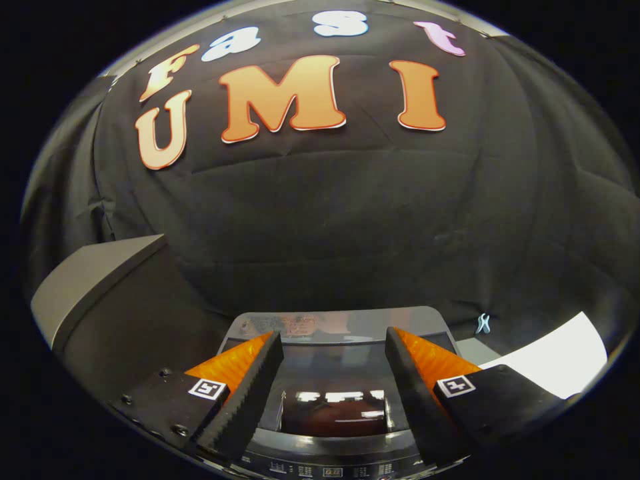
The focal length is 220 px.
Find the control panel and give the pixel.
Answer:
(329,471)

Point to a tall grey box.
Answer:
(103, 287)

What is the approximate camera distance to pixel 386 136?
0.550 metres

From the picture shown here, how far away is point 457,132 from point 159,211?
1145mm

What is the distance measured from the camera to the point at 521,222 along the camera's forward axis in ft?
1.978

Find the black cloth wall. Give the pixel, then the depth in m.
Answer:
(329, 220), 0.677 m

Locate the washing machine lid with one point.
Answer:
(333, 377)

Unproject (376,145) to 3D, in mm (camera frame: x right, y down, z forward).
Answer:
(158, -318, 565)

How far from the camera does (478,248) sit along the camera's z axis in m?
0.682

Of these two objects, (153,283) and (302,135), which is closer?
(153,283)

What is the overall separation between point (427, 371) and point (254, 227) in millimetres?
698

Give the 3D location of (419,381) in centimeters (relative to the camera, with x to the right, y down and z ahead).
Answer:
(4.4, 7.4, 7.1)

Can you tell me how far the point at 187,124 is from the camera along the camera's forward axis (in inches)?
21.71

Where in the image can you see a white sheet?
(559,363)

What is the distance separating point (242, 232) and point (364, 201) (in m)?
0.421

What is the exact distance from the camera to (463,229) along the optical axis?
2.162 feet

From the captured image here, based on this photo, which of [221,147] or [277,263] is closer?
[221,147]

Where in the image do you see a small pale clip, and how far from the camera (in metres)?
[483,324], 0.815 metres

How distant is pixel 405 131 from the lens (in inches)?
21.17

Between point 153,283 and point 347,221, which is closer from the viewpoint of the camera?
point 153,283

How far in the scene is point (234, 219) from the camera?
70.2 cm

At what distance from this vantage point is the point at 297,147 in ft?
1.909

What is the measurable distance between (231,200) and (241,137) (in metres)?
0.239
